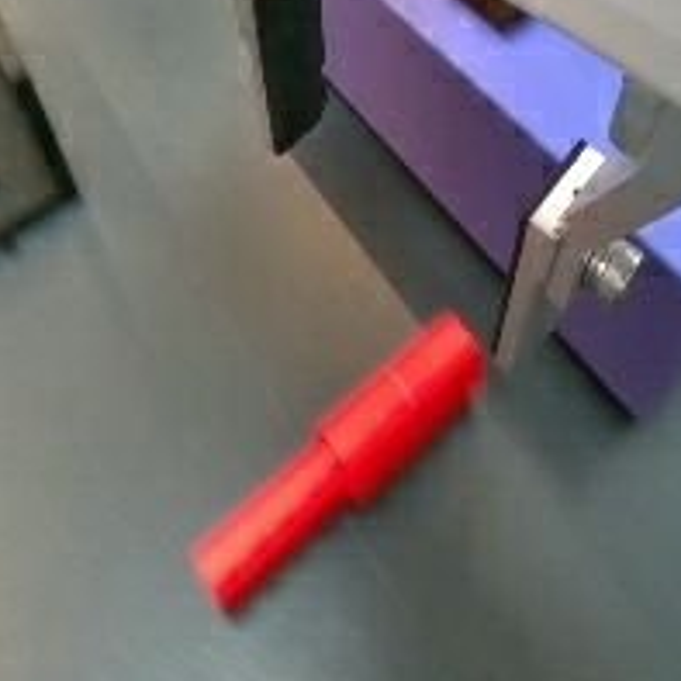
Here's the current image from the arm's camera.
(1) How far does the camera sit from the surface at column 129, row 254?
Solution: 8.7 in.
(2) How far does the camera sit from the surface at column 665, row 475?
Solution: 6.9 in.
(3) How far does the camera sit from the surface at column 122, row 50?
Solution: 11.1 in.
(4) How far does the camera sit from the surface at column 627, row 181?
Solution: 3.6 in.
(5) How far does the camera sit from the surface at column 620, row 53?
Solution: 2.5 in.
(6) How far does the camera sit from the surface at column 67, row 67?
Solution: 10.9 in.
